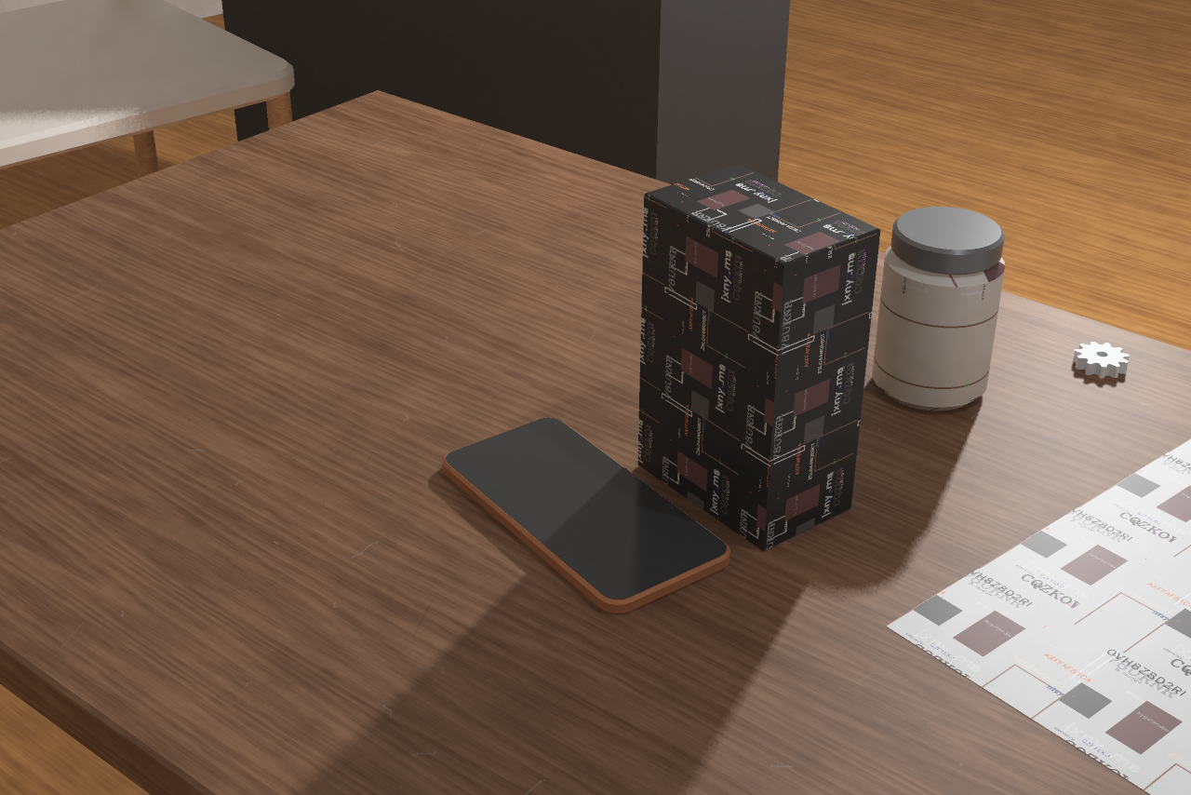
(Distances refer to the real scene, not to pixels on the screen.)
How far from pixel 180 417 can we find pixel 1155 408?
55.6 centimetres

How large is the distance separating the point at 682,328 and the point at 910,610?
0.175m

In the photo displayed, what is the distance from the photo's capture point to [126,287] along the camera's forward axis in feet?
3.440

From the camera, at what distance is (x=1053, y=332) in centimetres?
100.3

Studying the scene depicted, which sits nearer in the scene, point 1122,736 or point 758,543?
point 1122,736

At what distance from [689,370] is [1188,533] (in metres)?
0.268

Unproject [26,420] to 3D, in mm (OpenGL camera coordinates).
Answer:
(-320, -13, -907)

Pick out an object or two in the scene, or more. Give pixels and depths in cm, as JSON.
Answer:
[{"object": "box", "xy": [754, 350], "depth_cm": 75.8}, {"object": "phone", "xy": [586, 514], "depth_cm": 81.7}]

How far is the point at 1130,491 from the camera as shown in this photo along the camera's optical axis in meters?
0.852

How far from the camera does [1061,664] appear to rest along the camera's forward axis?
2.400ft

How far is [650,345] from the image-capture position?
32.48 inches

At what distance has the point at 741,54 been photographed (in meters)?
1.875

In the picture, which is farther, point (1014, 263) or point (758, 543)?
point (1014, 263)

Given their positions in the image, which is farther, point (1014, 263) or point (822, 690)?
point (1014, 263)

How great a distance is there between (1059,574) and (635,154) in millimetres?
1115

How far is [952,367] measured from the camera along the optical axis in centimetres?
90.0

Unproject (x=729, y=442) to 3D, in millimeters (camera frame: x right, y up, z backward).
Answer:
(66, -22, -797)

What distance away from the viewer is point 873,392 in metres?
0.939
